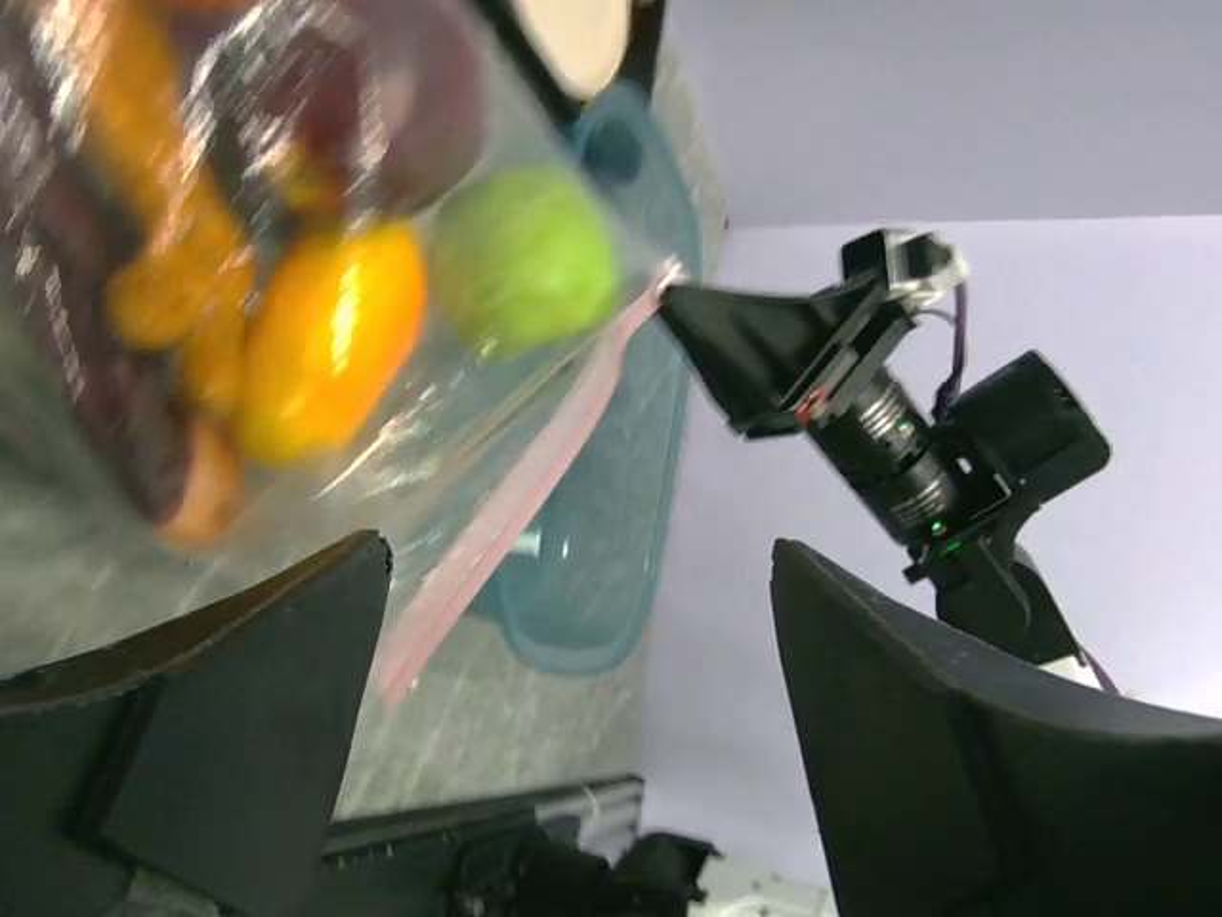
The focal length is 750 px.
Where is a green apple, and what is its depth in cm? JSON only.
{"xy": [524, 258], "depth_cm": 27.9}
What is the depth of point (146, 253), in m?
0.201
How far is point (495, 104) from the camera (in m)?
0.273
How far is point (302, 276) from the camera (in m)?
0.238
